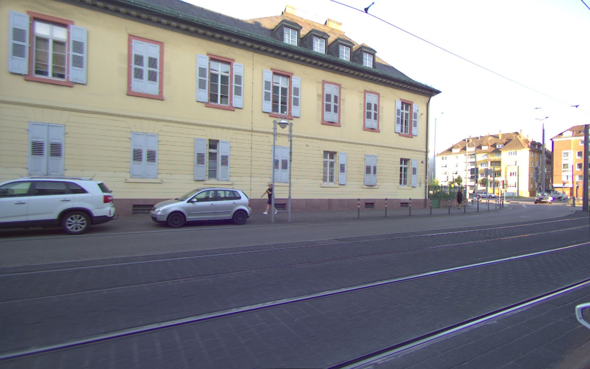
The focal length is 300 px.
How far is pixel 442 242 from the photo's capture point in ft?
26.5

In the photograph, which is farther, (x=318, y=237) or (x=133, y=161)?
(x=133, y=161)

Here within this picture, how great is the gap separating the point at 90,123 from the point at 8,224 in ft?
18.6

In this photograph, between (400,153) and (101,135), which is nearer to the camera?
(101,135)

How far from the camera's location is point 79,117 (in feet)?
41.8

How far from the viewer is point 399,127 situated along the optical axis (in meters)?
22.3

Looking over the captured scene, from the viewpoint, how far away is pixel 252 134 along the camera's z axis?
16659 mm

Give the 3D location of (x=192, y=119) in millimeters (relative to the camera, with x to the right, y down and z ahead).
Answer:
(-5195, -3205, 14953)

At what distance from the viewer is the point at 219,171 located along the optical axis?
51.7 ft

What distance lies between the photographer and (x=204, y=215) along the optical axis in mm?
11645

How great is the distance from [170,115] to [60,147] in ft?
14.9

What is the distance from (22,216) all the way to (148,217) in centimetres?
435

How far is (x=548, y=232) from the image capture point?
10.0 m

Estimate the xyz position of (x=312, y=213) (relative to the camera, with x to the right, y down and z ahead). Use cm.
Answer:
(82, 135, 1586)

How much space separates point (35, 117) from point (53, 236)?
248 inches

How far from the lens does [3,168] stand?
1159 cm

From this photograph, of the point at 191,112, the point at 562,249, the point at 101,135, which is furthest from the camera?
the point at 191,112

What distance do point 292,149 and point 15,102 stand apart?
40.6 feet

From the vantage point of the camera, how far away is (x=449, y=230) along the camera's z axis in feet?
34.0

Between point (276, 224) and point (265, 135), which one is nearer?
point (276, 224)

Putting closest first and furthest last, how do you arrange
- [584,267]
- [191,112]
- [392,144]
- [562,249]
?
[584,267], [562,249], [191,112], [392,144]

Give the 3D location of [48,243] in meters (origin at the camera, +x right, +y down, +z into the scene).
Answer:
(-6.35, 1.39, 7.72)

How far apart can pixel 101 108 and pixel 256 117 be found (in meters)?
7.23
